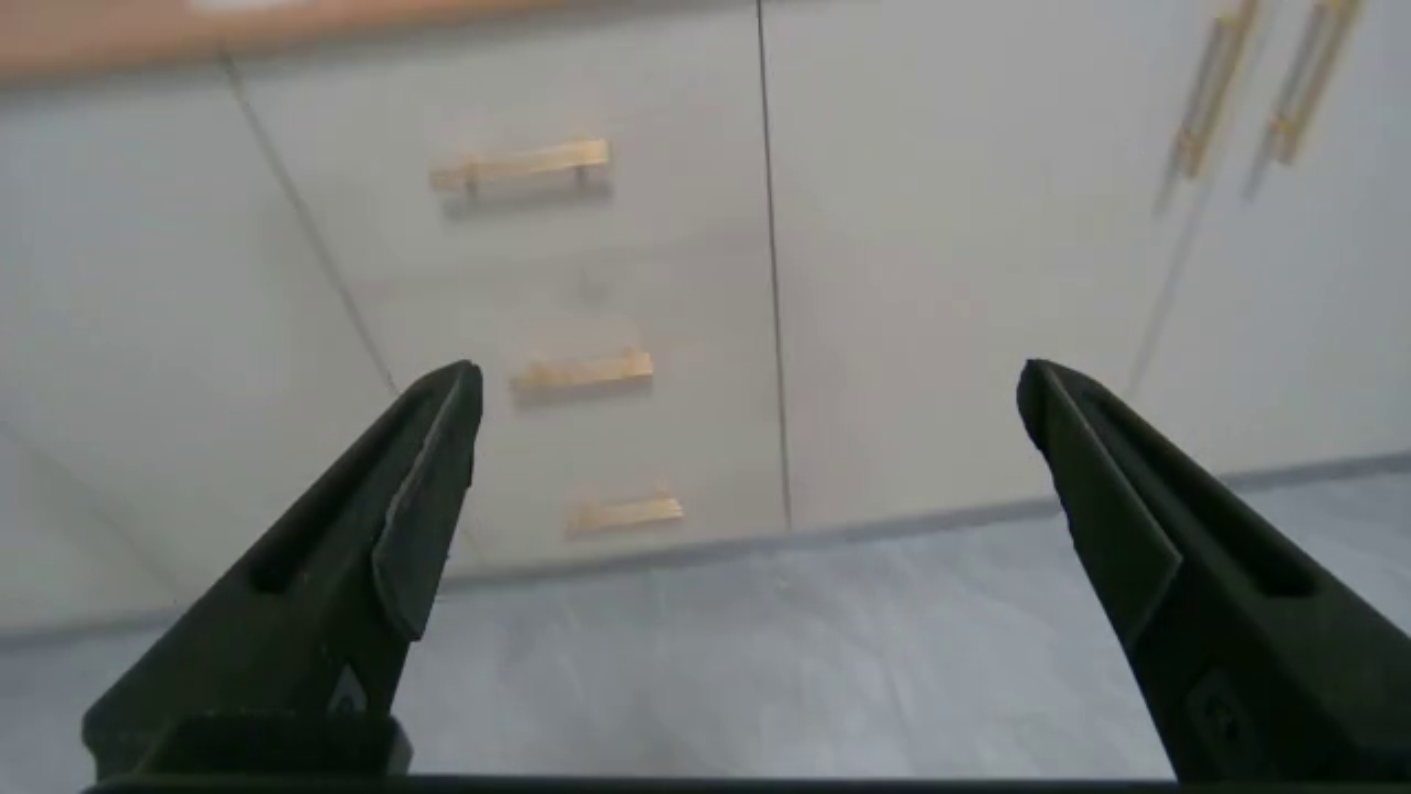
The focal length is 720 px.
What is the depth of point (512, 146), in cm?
62.4
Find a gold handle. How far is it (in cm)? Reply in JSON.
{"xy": [580, 155], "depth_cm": 62.8}
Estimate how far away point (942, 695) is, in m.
0.92
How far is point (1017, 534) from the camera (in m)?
1.04
